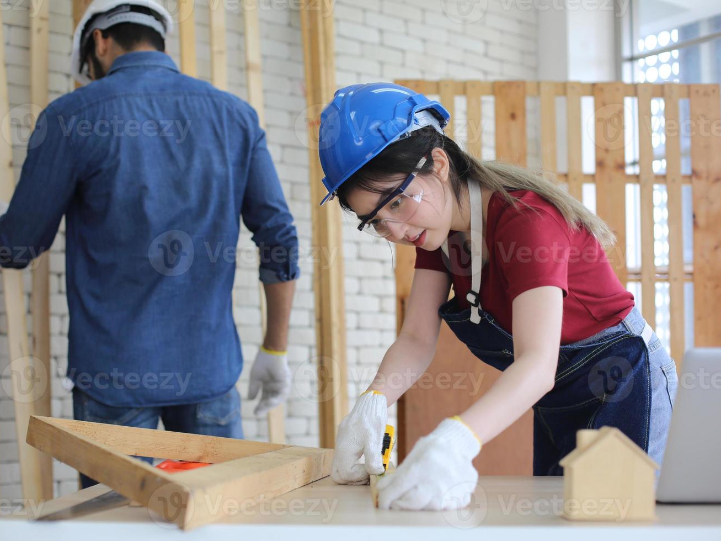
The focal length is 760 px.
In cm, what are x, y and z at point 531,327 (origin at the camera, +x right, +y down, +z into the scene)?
(28, 9, 125)

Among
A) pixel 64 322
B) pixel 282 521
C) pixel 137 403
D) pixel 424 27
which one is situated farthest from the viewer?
pixel 424 27

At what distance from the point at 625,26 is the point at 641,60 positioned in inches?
10.2

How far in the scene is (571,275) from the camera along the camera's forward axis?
4.96 ft

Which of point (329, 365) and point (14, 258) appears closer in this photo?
point (14, 258)

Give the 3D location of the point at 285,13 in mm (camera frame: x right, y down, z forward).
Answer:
(-378, -1292, 3822)

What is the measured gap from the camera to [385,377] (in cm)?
161

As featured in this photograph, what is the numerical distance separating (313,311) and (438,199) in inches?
93.7

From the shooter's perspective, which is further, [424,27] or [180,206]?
[424,27]

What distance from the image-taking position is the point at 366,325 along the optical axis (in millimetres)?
4028

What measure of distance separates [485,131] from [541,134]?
112 centimetres

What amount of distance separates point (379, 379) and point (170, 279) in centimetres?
81

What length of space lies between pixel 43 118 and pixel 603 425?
167 centimetres

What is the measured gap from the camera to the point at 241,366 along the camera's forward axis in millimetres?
2330

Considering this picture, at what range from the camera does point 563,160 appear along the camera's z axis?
495 centimetres

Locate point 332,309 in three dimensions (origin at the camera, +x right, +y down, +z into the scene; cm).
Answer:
(-12, 17, 329)

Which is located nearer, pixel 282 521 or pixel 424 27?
pixel 282 521

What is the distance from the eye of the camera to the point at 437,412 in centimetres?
299

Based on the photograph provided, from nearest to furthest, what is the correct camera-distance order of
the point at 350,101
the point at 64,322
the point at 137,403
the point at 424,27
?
the point at 350,101
the point at 137,403
the point at 64,322
the point at 424,27

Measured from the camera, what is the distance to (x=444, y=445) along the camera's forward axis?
1073 millimetres

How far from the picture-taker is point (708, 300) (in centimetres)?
355

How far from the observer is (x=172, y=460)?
1.39m

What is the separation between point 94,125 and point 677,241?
270 cm
